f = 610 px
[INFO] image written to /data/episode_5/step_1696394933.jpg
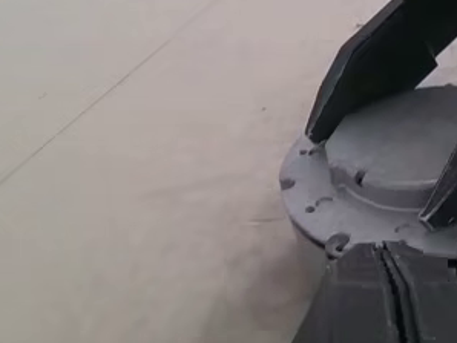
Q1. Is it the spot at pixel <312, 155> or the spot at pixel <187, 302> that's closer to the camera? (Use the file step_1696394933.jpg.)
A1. the spot at pixel <312, 155>

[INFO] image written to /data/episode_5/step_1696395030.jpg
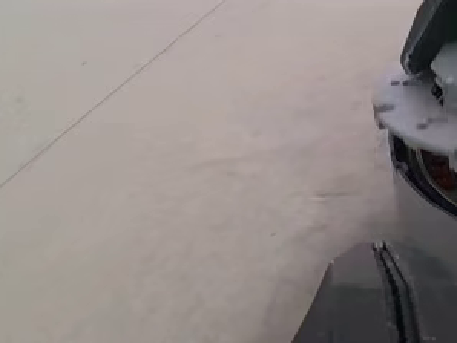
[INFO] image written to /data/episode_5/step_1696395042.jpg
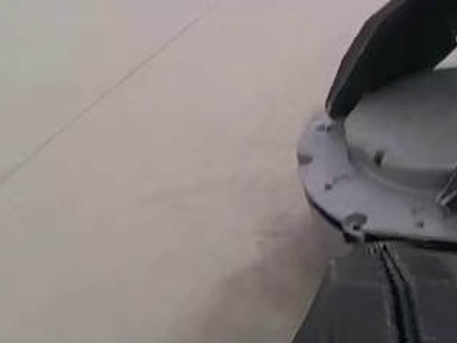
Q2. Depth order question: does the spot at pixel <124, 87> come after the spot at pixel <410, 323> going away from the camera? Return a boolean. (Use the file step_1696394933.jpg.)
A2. true

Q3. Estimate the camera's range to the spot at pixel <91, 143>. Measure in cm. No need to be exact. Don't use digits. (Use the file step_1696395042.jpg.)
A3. thirty-two centimetres

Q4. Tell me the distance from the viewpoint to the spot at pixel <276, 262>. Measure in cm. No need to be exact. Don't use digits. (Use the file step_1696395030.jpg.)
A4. nineteen centimetres

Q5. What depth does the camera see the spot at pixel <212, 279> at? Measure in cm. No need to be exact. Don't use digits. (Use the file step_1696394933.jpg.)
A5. twenty-two centimetres

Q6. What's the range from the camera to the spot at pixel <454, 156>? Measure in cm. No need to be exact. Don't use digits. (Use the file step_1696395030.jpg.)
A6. thirteen centimetres

